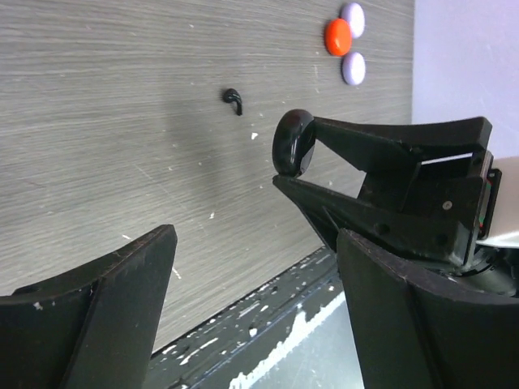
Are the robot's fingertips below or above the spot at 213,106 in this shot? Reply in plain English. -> The robot's fingertips appear below the spot at 213,106 in the shot.
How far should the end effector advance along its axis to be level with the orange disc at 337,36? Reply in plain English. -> The remaining forward travel before the fingers are even with the orange disc at 337,36 is 37.0 cm.
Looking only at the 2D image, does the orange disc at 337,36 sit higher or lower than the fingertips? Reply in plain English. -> In the 2D image, the orange disc at 337,36 appears higher than the fingertips.
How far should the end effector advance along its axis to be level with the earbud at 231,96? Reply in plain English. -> The remaining forward travel before the fingers are even with the earbud at 231,96 is 20.8 cm.
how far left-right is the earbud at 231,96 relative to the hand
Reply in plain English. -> Measured sideways from the fingers, the position of the earbud at 231,96 is 2.8 cm to the left.
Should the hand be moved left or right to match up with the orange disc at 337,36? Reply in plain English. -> Relative to my fingers, the orange disc at 337,36 is on my right.
